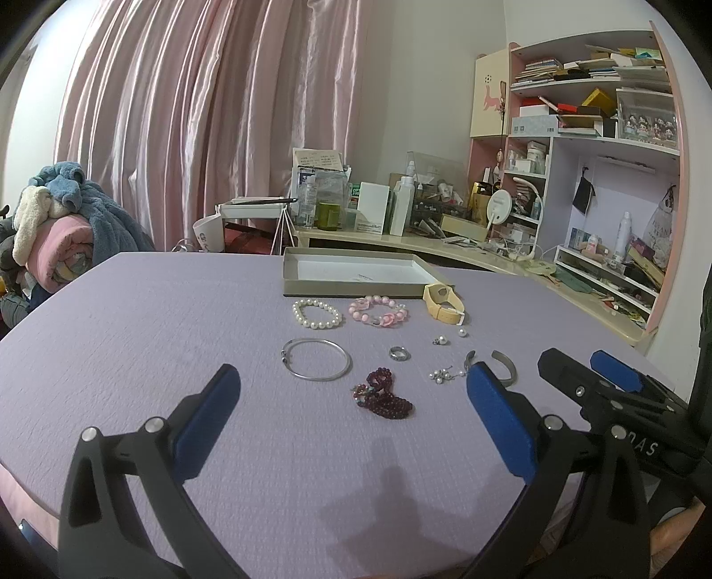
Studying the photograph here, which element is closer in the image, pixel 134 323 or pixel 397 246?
pixel 134 323

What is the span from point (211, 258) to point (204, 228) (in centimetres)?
23.9

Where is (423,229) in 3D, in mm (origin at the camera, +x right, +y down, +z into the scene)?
(296, -264, 1134)

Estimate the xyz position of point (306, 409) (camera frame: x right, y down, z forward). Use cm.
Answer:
(-4.1, 9.9, 21.2)

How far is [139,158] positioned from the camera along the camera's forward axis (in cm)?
84.3

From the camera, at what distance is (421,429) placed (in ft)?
0.671

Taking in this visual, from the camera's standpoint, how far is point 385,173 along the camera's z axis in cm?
125.4

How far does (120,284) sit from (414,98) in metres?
1.424

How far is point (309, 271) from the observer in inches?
20.23

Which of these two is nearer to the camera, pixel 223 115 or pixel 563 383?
pixel 563 383

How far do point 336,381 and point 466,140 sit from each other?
150.2 centimetres

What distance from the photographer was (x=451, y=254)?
3.008 feet

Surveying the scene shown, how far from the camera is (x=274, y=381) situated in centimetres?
23.7

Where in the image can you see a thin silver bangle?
[317, 364]

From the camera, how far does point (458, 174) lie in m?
1.233

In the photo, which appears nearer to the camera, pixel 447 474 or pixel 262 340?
pixel 447 474

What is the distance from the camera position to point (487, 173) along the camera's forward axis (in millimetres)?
1316

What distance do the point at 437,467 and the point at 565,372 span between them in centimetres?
11.9
